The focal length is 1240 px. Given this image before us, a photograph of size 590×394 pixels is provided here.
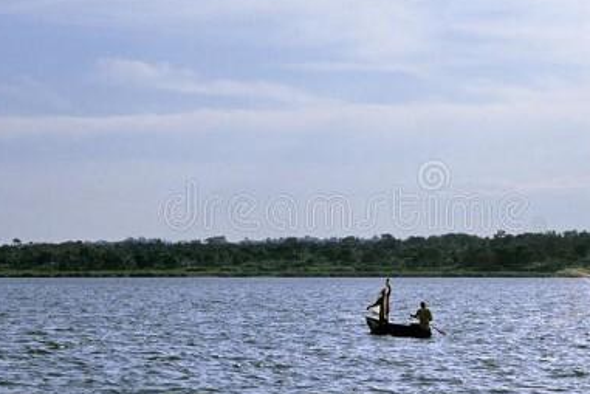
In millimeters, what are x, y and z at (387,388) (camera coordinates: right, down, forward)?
(3121, 6428, 41437)

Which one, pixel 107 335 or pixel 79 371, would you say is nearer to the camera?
pixel 79 371

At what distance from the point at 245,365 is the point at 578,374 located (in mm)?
13871

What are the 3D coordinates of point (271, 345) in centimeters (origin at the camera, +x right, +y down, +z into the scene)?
(-123, 788, 6602)

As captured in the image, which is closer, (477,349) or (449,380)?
(449,380)

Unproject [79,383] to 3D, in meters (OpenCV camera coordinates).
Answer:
(-7.45, 6.47, 43.26)

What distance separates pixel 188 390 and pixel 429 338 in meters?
30.6

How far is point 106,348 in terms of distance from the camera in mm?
63831

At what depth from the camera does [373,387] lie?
42.1 m

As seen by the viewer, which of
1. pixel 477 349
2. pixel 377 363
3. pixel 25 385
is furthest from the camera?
pixel 477 349

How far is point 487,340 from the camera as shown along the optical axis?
7025cm

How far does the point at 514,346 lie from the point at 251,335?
17.7m

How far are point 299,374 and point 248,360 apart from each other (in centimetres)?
807

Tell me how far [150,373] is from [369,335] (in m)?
28.0

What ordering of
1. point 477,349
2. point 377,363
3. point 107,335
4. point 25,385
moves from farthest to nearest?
point 107,335
point 477,349
point 377,363
point 25,385

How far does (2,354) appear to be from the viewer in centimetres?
5864

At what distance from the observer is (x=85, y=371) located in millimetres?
48613

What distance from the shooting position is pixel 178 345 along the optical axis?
6676cm

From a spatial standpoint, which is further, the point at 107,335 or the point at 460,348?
the point at 107,335

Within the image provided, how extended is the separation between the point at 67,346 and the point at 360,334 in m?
19.8

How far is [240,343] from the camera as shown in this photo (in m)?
67.9

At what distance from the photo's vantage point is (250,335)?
75.8 meters

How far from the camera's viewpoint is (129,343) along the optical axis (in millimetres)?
68213
